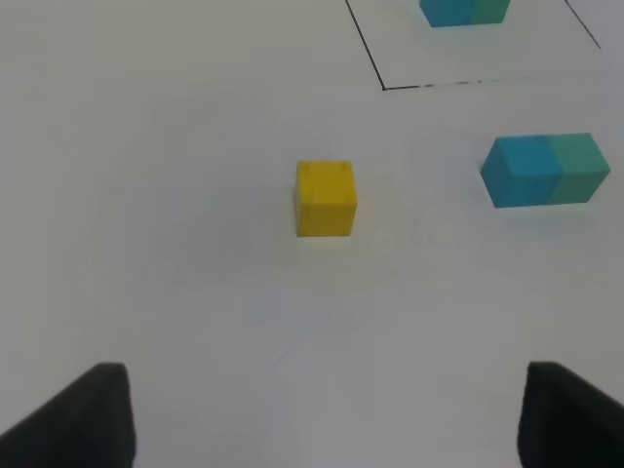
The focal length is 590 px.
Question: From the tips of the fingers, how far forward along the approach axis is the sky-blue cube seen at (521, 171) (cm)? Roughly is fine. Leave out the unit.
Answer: 33

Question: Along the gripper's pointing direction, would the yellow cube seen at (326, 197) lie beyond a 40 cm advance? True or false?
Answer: false

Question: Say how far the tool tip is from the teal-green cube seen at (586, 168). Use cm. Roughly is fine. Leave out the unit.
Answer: 39

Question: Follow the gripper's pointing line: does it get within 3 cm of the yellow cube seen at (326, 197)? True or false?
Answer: false

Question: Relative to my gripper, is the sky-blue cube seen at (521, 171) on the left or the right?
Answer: right

